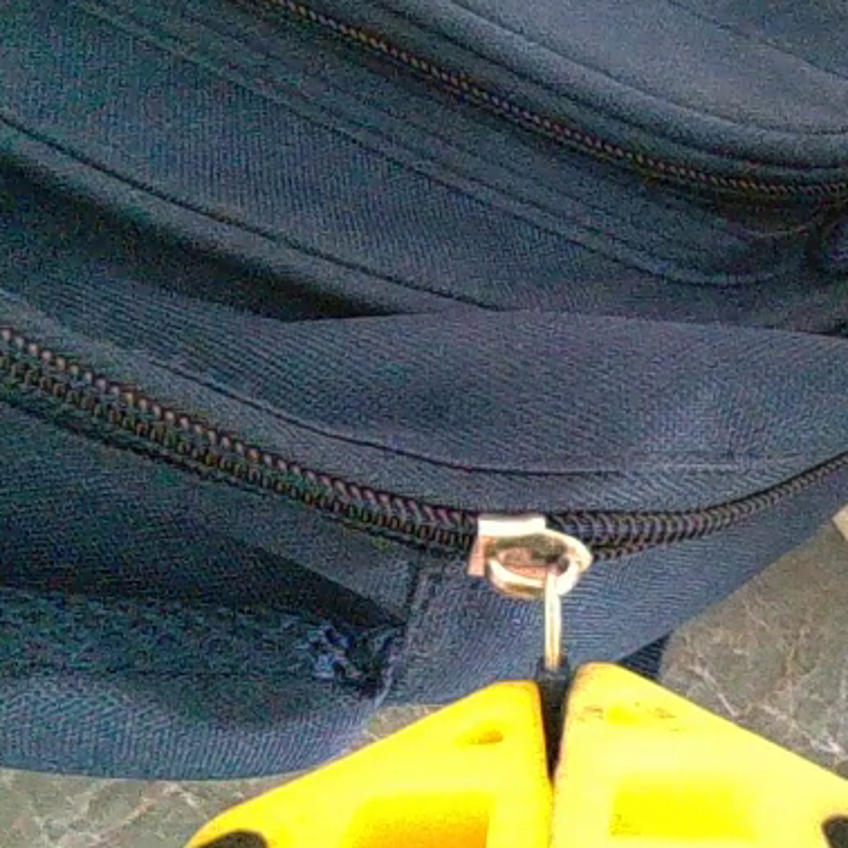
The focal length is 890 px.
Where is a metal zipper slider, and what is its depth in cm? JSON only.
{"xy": [530, 561], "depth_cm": 10.2}
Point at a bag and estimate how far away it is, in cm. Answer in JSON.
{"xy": [326, 212], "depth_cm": 12.3}
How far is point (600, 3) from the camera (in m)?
0.13
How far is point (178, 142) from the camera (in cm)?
12.1
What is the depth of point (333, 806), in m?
0.07
